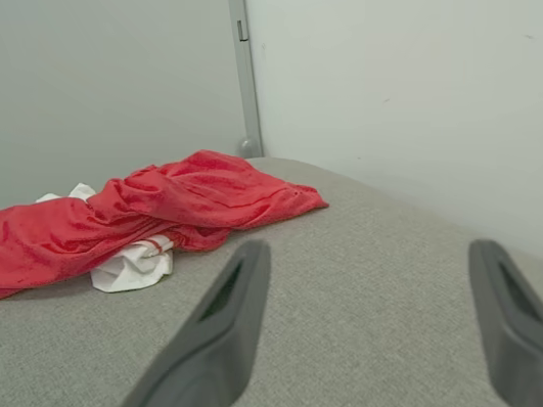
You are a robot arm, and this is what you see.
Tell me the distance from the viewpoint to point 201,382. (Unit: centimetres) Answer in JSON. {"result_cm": 7.6}
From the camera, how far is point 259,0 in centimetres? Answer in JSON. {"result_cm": 90.6}
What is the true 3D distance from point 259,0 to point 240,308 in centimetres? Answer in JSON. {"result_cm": 90.0}
